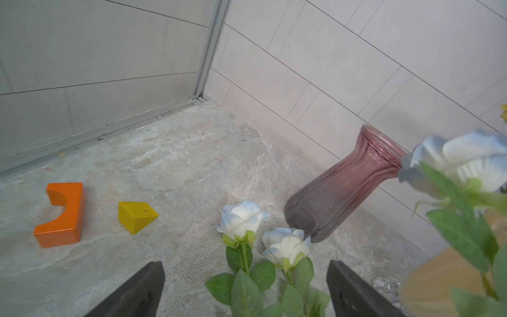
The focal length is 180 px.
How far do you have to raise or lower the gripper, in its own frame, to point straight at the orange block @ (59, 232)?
0.051 metres down.

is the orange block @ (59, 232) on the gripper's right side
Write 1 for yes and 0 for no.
0

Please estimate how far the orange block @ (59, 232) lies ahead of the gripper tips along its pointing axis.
About 0.069 metres.

